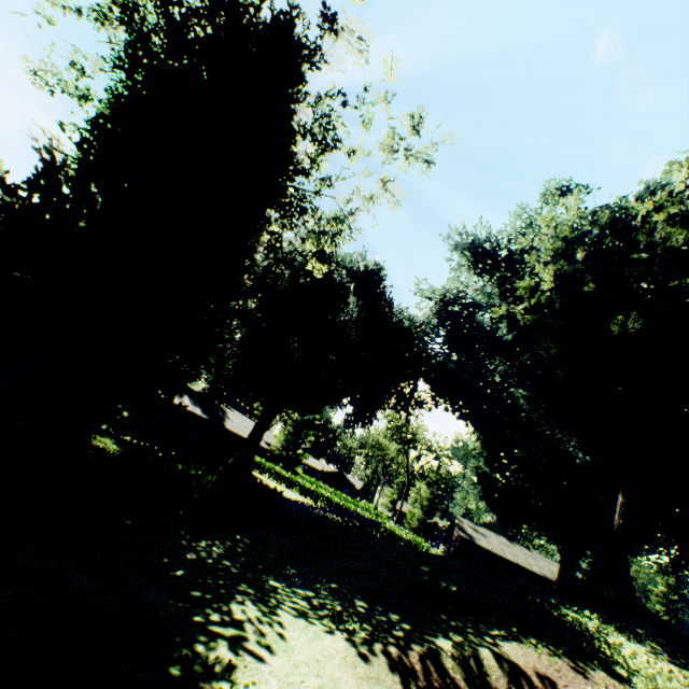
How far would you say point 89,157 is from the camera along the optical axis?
13.0 meters

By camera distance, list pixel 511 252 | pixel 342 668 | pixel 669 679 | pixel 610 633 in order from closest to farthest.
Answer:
1. pixel 342 668
2. pixel 669 679
3. pixel 610 633
4. pixel 511 252

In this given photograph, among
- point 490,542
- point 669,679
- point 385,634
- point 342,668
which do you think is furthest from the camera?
point 490,542

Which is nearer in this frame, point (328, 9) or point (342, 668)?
point (342, 668)

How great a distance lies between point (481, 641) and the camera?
31.9 feet

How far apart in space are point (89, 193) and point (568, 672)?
889 inches

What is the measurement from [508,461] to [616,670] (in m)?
29.3

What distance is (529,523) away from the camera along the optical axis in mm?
36531

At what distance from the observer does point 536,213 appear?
30.0 m

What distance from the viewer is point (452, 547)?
150 ft

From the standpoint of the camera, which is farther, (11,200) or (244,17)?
(11,200)

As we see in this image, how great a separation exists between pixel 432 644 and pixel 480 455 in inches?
1502

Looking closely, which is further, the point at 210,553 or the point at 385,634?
the point at 210,553

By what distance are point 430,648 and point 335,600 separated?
2.90 metres

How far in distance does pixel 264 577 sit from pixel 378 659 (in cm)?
471

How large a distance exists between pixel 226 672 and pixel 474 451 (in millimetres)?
40138

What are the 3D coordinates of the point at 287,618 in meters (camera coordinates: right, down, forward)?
(-1.28, 6.22, 7.82)

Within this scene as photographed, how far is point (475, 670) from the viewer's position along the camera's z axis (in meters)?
8.39

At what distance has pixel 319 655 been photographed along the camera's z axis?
657cm

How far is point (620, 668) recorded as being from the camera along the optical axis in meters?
10.1

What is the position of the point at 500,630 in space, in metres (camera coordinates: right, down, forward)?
(4.90, 9.01, 10.86)

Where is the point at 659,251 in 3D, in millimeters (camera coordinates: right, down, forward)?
(16167, -4781, 17688)

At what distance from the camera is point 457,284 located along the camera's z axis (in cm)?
3059
